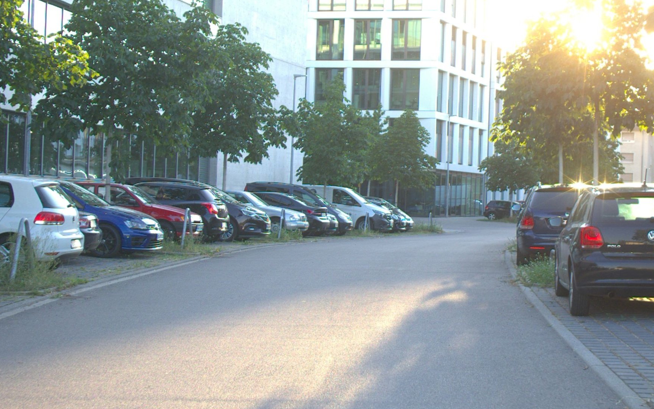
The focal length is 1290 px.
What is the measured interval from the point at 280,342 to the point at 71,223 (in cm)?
787

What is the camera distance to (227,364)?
10368 millimetres

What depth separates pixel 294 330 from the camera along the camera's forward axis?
1292cm

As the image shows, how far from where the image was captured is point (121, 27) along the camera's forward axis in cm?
2702

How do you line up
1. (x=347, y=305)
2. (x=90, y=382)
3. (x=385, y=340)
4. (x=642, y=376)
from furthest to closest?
(x=347, y=305)
(x=385, y=340)
(x=642, y=376)
(x=90, y=382)

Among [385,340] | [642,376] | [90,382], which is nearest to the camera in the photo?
[90,382]

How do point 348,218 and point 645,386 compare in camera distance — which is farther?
point 348,218

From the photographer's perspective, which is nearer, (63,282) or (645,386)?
(645,386)

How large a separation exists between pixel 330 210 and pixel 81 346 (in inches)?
1217

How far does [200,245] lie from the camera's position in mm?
26708

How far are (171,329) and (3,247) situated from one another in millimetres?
5211

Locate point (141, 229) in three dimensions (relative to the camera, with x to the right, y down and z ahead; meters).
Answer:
(-3.49, 0.46, 24.25)

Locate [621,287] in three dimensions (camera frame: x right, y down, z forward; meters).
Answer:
(3.11, 0.87, 13.64)

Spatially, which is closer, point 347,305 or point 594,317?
point 594,317

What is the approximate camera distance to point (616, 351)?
11.3 m

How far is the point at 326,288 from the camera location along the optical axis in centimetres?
1777

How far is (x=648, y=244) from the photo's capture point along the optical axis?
1364cm

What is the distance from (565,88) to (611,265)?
5.23 m

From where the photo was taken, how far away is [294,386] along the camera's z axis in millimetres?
9391

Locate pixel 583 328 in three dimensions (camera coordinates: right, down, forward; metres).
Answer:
(2.59, 1.24, 13.06)

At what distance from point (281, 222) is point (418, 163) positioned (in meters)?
28.3

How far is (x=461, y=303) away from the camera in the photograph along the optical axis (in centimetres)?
1571

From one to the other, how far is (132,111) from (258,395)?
18820 mm
